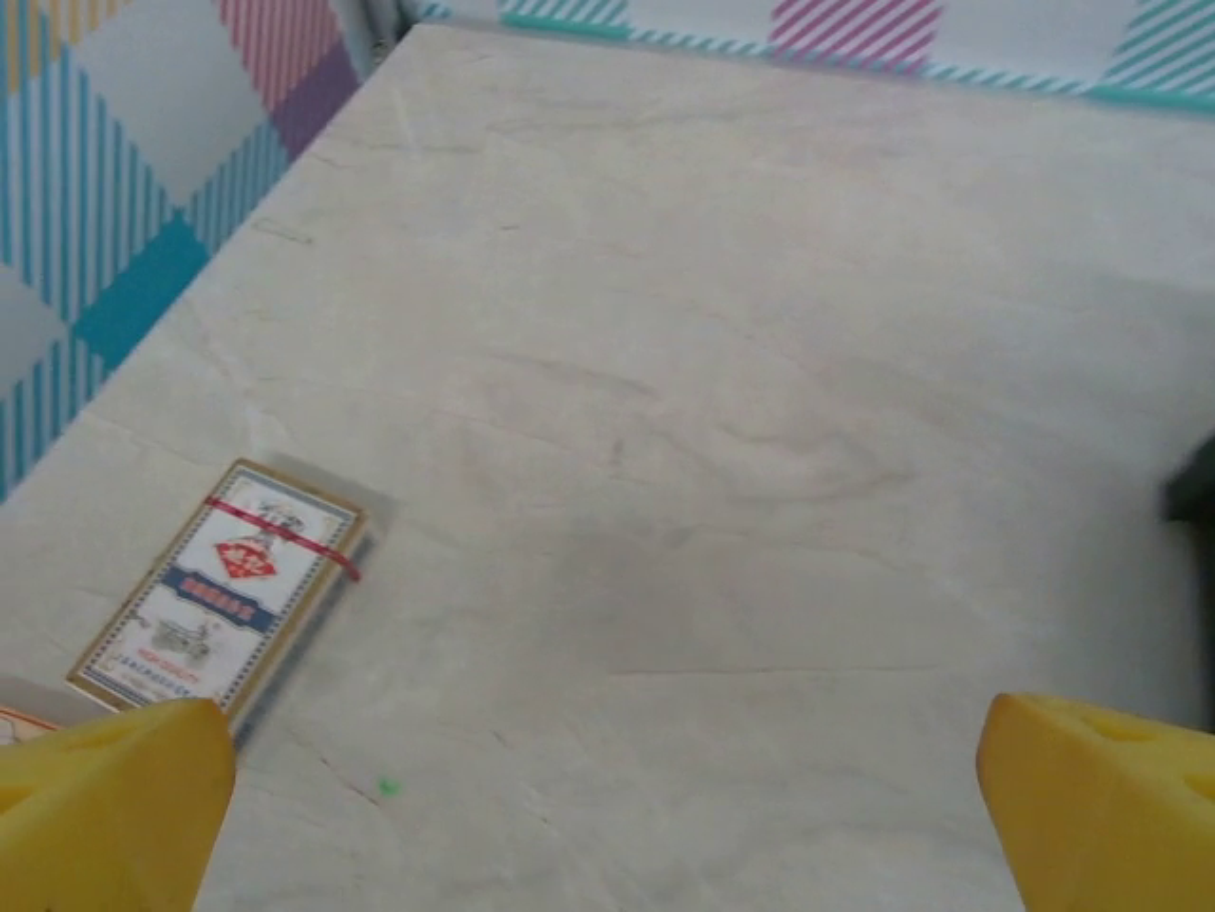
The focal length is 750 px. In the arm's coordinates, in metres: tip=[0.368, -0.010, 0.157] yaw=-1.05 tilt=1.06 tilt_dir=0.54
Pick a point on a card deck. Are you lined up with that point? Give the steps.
Card deck: pixel (223, 593)
Where the gripper would land if lowered vertically: (622, 865)
Gap right in the picture ≈ -0.126 m
Gap up in the picture ≈ 0.077 m
Picture right, in the arm's axes = (cos(yaw), sin(yaw)) = (cos(-1.05), sin(-1.05)) = (0.498, -0.867)
Picture up, in the arm's axes = (-sin(yaw), cos(yaw)) = (0.867, 0.498)
Move = gap right × picture right + gap up × picture up = -0.126 × (0.498, -0.867) + 0.077 × (0.867, 0.498) = (0.004, 0.148) m
Target = tip + move = (0.368, -0.010) + (0.004, 0.148) = (0.372, 0.138) m
Distance to move = √(0.004² + 0.148²) = 0.148 m
Lined up (within 0.02 m)? 0.148 ≥ 0.02, so no
